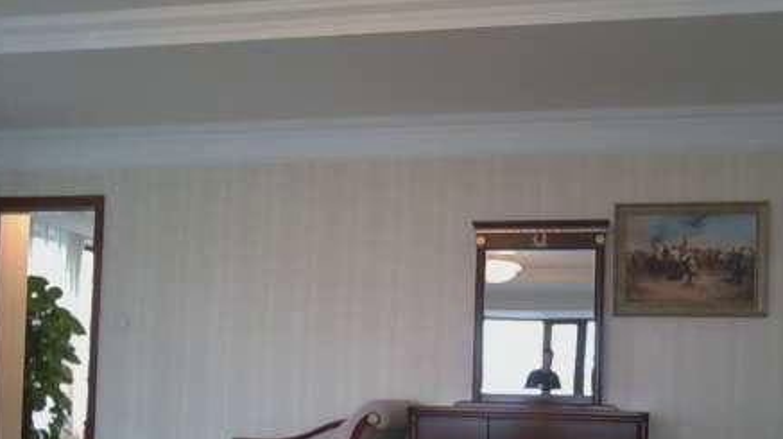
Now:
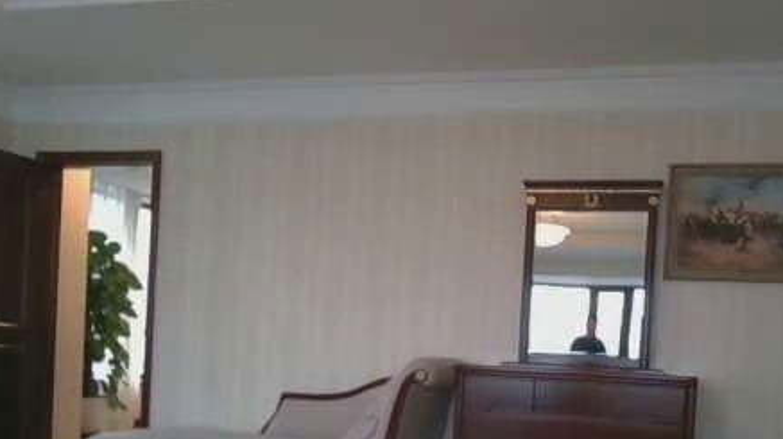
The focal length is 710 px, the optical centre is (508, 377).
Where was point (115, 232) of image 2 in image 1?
[56, 276]
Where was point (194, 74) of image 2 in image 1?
[138, 119]
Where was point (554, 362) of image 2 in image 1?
[508, 401]
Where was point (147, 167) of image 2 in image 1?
[89, 211]
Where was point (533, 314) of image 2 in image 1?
[486, 350]
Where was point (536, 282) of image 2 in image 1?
[489, 317]
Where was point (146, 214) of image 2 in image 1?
[88, 257]
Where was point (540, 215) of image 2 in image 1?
[490, 254]
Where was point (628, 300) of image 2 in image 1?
[581, 332]
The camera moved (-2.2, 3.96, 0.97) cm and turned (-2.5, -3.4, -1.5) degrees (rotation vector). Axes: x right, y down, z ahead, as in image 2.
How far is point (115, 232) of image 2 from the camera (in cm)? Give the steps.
Match in image 1: (56, 276)
Lens distortion: small
Without the rotation = (56, 276) rotated by (2.5, 3.4, 1.5) degrees = (113, 237)
Disparity in y = 237 - 232 = 5 px, too small to triangulate
Estimated depth ≈ 450.7 cm
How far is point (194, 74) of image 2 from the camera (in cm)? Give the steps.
Match in image 1: (138, 119)
Lens distortion: small
Without the rotation = (138, 119) rotated by (2.5, 3.4, 1.5) degrees = (191, 82)
Disparity in y = 82 - 74 = 8 px, too small to triangulate
Estimated depth ≈ 402.9 cm
